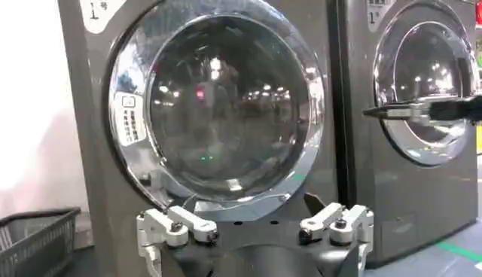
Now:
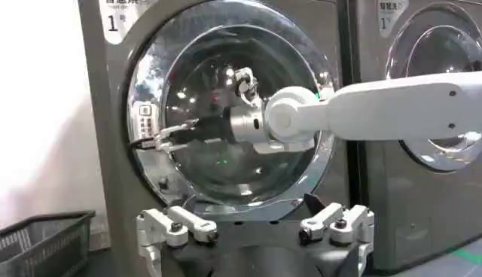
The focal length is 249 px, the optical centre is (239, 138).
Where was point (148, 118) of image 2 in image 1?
[132, 110]
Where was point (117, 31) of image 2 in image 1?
[98, 20]
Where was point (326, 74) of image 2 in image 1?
[315, 68]
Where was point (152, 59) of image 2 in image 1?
[135, 48]
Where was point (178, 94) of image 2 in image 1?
[161, 88]
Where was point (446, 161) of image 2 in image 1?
[431, 156]
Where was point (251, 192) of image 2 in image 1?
[240, 187]
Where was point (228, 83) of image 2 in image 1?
[214, 76]
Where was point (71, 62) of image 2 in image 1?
[54, 54]
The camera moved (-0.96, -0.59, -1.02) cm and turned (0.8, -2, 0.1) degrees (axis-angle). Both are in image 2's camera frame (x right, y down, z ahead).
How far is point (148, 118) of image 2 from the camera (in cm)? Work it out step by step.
Same point in image 1: (132, 110)
Lens distortion: small
Without the rotation = (132, 110) rotated by (-0.8, 2, -0.1) degrees = (142, 114)
Disparity in x = 142 - 148 = -6 px, too small to triangulate
Estimated depth ≈ 53.4 cm
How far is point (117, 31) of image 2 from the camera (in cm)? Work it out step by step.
Same point in image 1: (98, 20)
Lens distortion: small
Without the rotation = (98, 20) rotated by (-0.8, 2, -0.1) degrees = (110, 27)
Disparity in x = 110 - 117 = -7 px, too small to triangulate
Estimated depth ≈ 51.7 cm
